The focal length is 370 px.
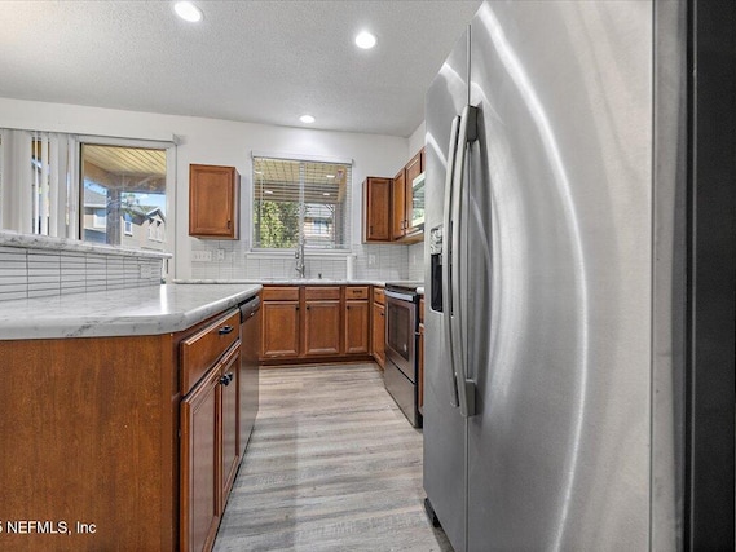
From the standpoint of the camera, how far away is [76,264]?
5.00 feet

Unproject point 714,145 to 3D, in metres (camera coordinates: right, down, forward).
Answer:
(0.50, -0.19, 0.53)

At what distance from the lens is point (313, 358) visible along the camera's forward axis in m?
3.79

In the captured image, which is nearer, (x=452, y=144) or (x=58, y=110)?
(x=452, y=144)

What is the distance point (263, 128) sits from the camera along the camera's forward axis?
14.1 ft

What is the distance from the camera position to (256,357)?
2.24m

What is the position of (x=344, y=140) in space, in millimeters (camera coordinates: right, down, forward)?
(-292, -1681, 4519)

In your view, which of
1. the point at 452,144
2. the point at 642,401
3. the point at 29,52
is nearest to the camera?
the point at 642,401

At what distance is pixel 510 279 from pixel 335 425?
182cm

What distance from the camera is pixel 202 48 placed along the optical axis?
2817mm

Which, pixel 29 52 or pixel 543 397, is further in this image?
pixel 29 52

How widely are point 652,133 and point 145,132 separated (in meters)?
4.66

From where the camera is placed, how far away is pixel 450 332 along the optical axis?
107 centimetres

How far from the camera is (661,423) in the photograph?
0.51m

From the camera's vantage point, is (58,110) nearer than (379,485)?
No

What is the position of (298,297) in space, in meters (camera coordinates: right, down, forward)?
(-0.72, 0.22, 3.74)

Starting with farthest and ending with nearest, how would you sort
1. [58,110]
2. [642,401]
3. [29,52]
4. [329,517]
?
1. [58,110]
2. [29,52]
3. [329,517]
4. [642,401]

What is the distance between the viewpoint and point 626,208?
0.54m

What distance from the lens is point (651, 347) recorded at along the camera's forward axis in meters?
0.52

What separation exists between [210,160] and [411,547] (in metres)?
4.15

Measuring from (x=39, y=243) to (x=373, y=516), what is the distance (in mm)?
1558

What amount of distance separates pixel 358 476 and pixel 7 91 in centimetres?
483

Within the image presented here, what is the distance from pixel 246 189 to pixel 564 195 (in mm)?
4129
